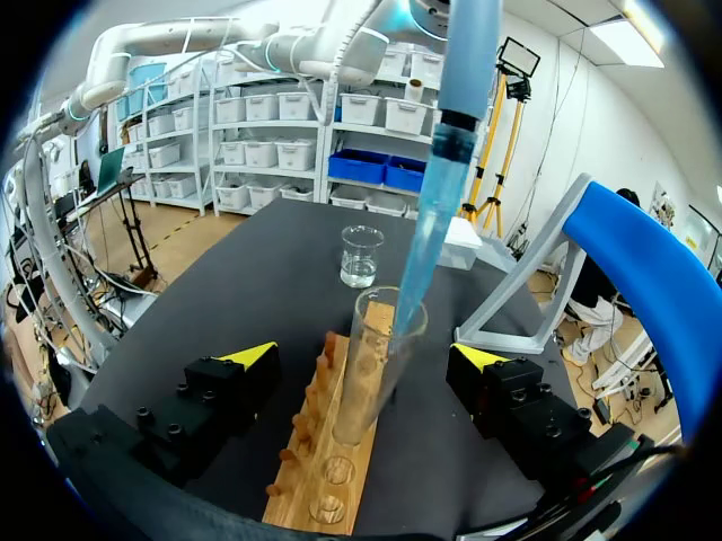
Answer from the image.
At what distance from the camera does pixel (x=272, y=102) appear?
The camera is 150.9 centimeters from pixel (x=272, y=102).
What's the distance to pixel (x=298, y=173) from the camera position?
Somewhere near 175.8 centimeters.
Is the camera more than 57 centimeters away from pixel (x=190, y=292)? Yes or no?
no
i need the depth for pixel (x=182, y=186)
About 208.7 centimeters.
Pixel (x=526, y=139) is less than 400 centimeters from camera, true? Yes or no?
yes
